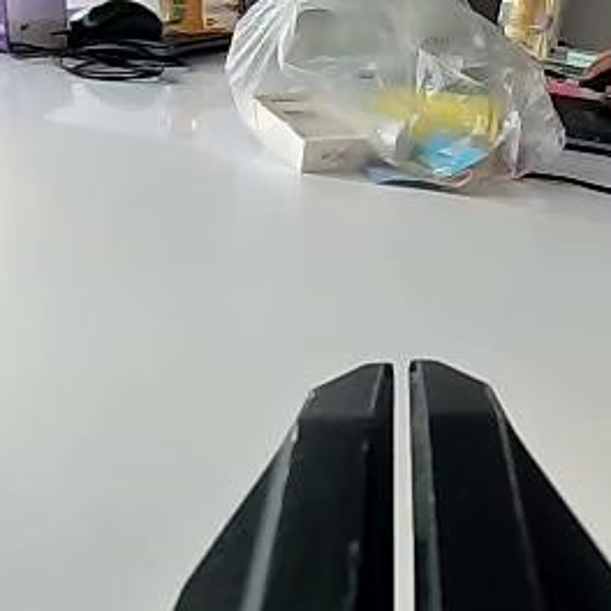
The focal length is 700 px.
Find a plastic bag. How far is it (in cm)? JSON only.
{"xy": [392, 54], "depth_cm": 53.8}
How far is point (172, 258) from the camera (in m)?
0.339
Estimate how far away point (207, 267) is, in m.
0.337
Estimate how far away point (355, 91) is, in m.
0.520
